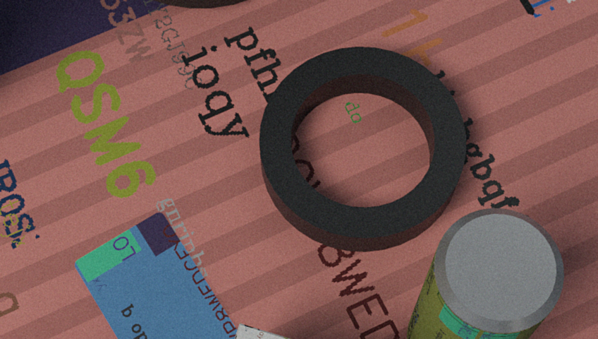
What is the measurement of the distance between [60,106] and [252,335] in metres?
0.202

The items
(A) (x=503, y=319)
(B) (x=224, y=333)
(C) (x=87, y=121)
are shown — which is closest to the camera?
(A) (x=503, y=319)

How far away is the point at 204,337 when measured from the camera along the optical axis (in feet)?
1.926

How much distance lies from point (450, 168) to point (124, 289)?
0.597ft

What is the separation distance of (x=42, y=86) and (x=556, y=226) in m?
0.293

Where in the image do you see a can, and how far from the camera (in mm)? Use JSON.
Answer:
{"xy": [489, 280], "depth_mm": 461}

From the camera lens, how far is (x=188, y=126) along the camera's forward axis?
2.069ft

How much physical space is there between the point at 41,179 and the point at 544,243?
28.5cm

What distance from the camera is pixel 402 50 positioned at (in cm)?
64.8

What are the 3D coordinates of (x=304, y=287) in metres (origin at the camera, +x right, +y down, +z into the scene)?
(0.003, 0.062, 0.598)

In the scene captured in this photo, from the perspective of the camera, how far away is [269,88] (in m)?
0.639

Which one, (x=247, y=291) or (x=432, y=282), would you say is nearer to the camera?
(x=432, y=282)

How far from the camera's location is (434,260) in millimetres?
470

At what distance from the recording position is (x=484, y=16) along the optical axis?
0.656 m

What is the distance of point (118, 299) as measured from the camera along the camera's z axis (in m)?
0.594

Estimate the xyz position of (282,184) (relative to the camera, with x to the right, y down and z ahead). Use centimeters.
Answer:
(-0.9, 0.8, 59.3)

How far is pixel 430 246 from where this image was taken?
60.6 centimetres
